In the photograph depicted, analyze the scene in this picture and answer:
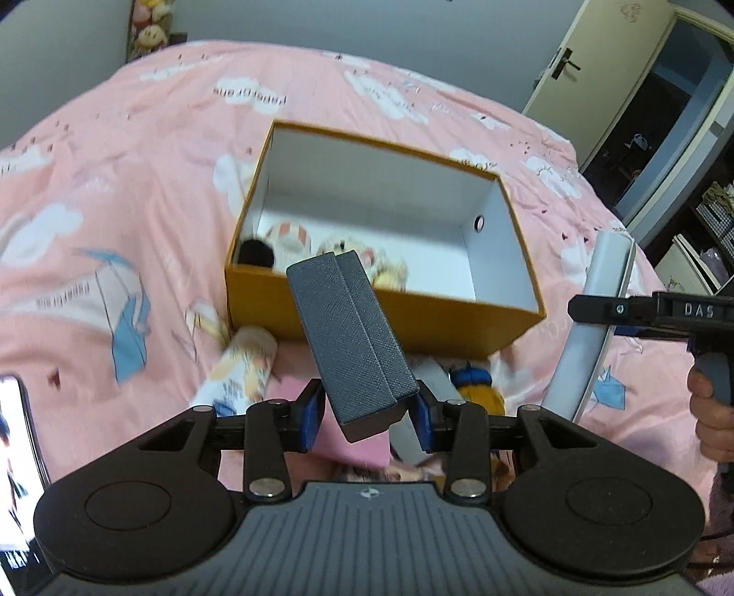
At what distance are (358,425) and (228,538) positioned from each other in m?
0.079

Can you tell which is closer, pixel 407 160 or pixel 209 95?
pixel 407 160

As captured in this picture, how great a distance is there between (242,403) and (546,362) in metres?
0.341

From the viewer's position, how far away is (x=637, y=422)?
27.1cm

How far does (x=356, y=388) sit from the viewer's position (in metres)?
0.122

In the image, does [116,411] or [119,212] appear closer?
[116,411]

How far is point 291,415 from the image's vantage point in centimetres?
10.5

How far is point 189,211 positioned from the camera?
1.104 feet

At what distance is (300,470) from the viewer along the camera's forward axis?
0.842 feet

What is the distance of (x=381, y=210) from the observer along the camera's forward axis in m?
0.471

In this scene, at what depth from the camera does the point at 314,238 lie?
41.3cm

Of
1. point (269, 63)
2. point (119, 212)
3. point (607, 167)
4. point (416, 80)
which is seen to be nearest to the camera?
point (119, 212)

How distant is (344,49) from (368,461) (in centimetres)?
211.0

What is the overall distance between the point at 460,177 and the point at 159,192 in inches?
14.69

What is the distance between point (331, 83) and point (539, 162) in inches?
25.17

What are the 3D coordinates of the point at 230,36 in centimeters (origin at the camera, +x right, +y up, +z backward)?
(-81.3, 158.8, -142.2)

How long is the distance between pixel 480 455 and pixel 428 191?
41.6cm

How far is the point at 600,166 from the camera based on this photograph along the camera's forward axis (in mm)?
3062

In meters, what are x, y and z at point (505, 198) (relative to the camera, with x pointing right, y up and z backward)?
(0.172, 0.136, -0.390)

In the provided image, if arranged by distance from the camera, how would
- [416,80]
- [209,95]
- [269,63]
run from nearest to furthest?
[209,95] < [269,63] < [416,80]

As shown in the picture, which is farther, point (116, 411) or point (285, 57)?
point (285, 57)

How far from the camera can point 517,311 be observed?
299mm

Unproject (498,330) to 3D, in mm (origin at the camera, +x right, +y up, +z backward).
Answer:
(131, -23, -326)
